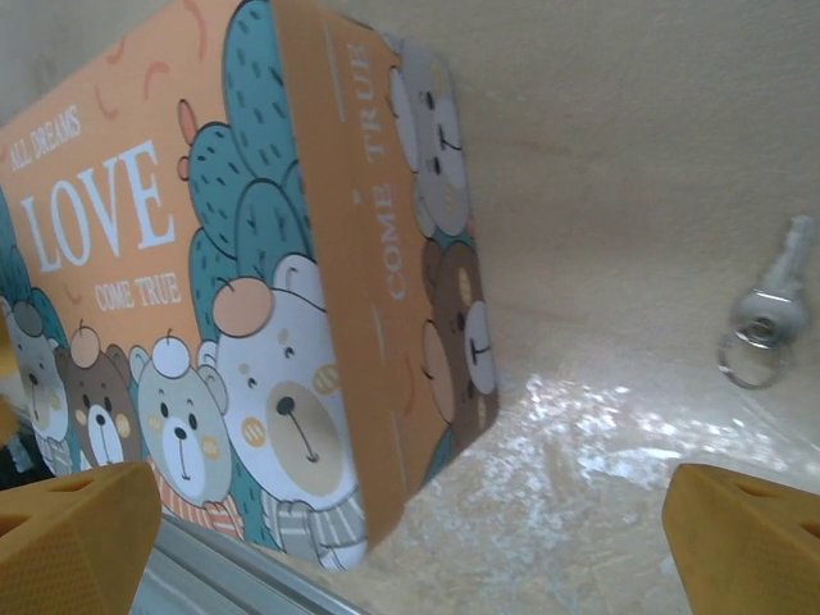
Sideways move to line up with the key at (x=766, y=308), please. Tell me briefly. -> Best guess: 8.3 centimeters right.
Would a 2 centimeters advance of the TCP along its approach vector fall short of the key at (x=766, y=308)? Yes or no? -> Yes
